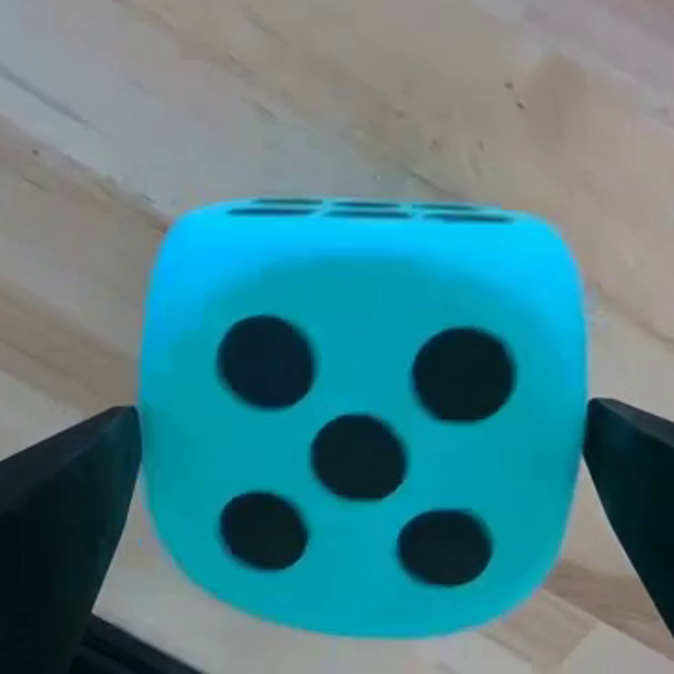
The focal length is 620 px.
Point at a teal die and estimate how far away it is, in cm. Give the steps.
Location: (360, 440)
Edge pixels: (138, 409), (582, 427)
Apparent size = √((582 − 138)² + (427 − 409)²) = 444 px
Physical size ≈ 7.7 cm
Depth = focal length × physical size / apparent size = 620 × 7.7 / 444 = 10.8 cm
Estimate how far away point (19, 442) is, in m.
0.205
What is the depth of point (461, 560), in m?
0.112
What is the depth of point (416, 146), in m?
0.168
